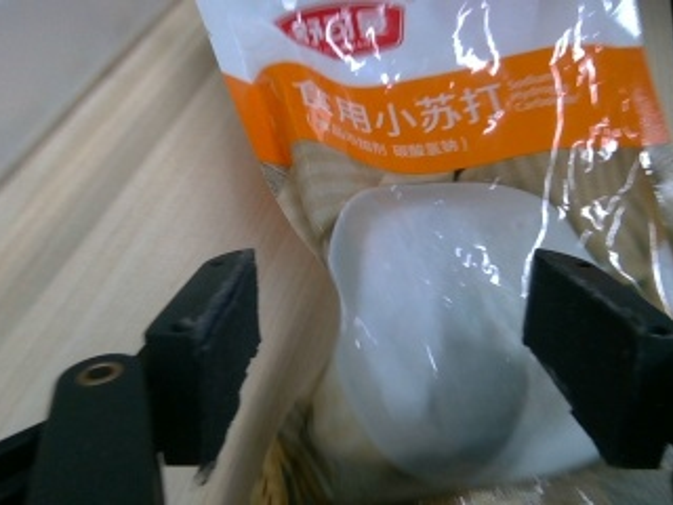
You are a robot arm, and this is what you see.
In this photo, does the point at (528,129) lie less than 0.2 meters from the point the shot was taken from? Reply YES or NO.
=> YES.
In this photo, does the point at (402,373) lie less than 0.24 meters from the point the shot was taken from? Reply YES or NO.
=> YES.
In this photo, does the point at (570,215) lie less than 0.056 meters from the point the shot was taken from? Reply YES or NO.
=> NO.
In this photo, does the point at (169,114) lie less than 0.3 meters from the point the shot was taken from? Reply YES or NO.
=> YES.
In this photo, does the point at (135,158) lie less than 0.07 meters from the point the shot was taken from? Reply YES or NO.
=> NO.
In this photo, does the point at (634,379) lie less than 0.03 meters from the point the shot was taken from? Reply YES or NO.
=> NO.
